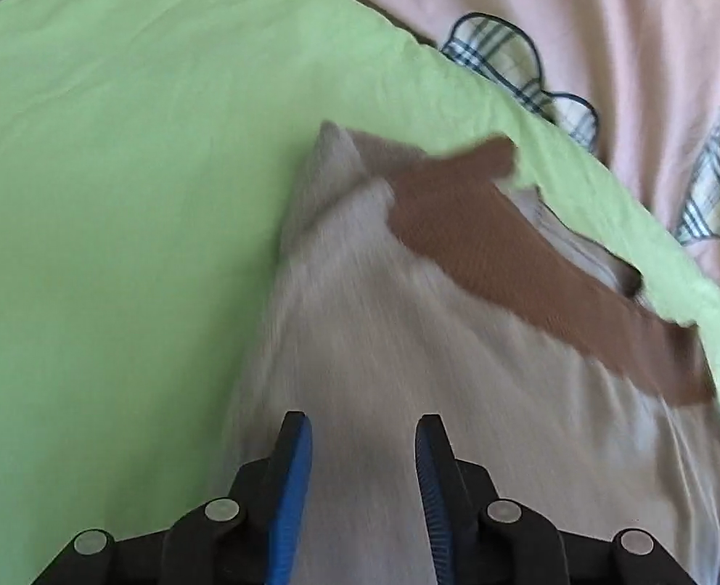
Estimate the distance that separates the small beige garment at (408, 346) and the green sheet at (45, 223).
155 millimetres
What's the distance from my viewpoint to the spot at pixel (692, 85)?
327 millimetres
how far away is the spot at pixel (99, 198) from the camera in this shot
161 millimetres
Find the distance between the small beige garment at (408, 346) and the camera.
175 millimetres
Which would the camera see as farther away: the green sheet at (45, 223) or the spot at pixel (154, 528)?
The green sheet at (45, 223)
